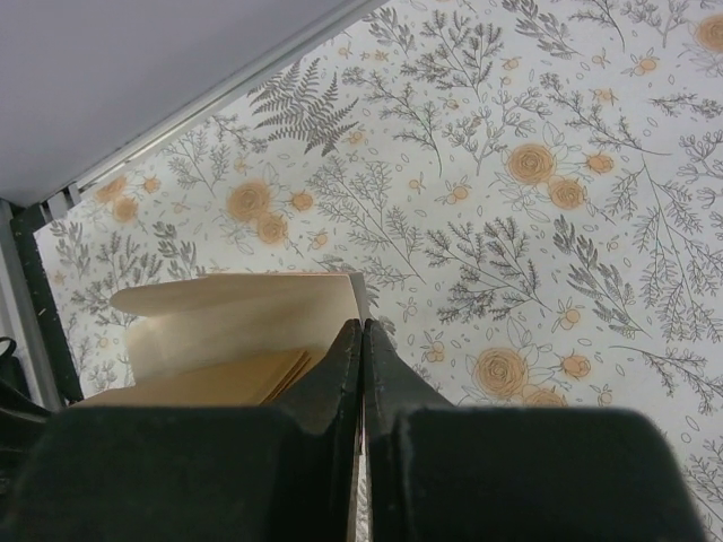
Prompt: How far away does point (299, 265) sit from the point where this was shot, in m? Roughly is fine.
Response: 0.40 metres

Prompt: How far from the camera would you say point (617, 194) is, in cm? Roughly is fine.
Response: 36 centimetres

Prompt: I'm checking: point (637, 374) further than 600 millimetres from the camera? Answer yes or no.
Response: no

